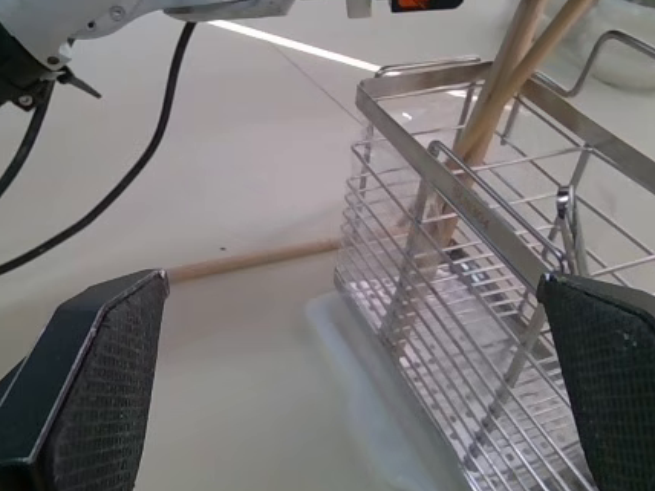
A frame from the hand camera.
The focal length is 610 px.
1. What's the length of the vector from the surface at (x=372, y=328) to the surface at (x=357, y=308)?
1.6 centimetres
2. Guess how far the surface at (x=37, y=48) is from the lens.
23.0 centimetres
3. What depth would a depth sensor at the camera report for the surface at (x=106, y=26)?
23.2 centimetres
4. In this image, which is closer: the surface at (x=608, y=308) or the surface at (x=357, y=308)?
the surface at (x=608, y=308)
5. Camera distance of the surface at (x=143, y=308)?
8.8 centimetres
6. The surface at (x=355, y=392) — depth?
33.5 centimetres
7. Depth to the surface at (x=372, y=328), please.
35.1 centimetres
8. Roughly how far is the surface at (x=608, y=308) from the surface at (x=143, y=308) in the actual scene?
6.5 centimetres
